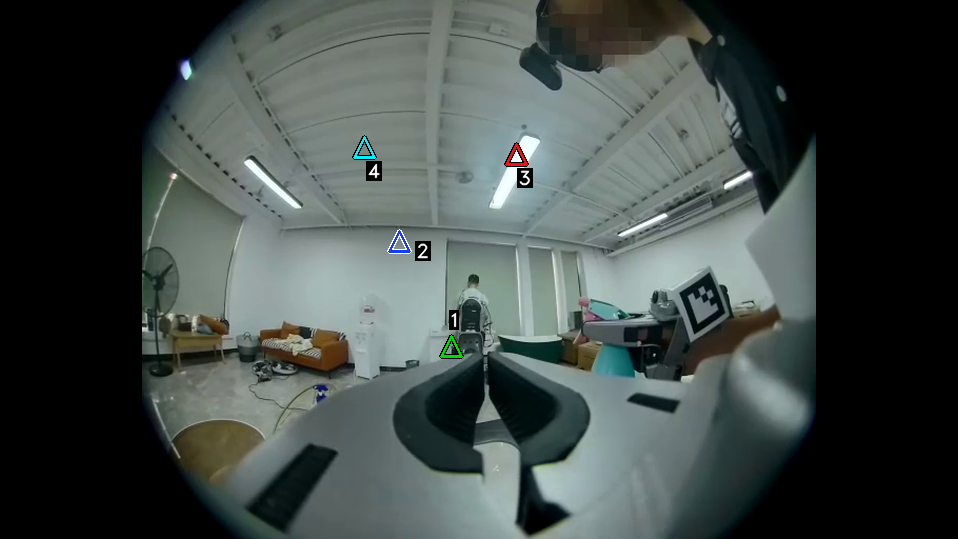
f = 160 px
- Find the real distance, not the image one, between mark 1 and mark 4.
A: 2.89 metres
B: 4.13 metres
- A
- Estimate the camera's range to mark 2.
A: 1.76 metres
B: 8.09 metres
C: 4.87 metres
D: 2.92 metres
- D
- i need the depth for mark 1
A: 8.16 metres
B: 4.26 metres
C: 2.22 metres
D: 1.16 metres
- C
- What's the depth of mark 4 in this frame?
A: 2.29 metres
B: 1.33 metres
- B
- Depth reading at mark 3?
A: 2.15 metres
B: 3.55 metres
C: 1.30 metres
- C
